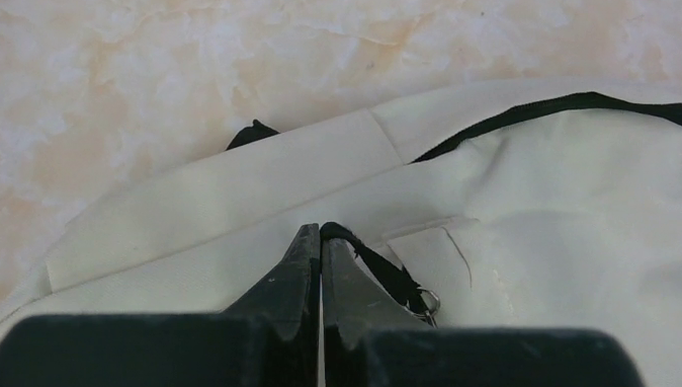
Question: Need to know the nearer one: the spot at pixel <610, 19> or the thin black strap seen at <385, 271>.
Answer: The thin black strap seen at <385, 271>.

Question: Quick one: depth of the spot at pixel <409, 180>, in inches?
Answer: 8.5in.

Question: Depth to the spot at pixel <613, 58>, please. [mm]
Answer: 301mm.

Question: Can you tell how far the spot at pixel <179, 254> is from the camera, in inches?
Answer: 7.7in.

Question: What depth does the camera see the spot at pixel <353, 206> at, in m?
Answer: 0.210m.

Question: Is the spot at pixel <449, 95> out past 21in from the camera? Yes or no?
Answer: No.

